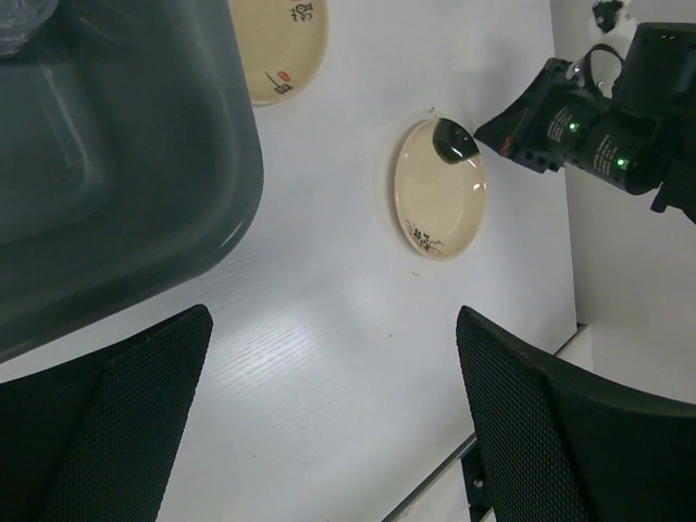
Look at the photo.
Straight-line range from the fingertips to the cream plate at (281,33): 27.7 centimetres.
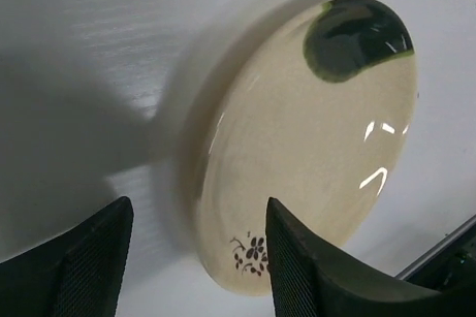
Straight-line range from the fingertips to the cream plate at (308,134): 8.2 centimetres.
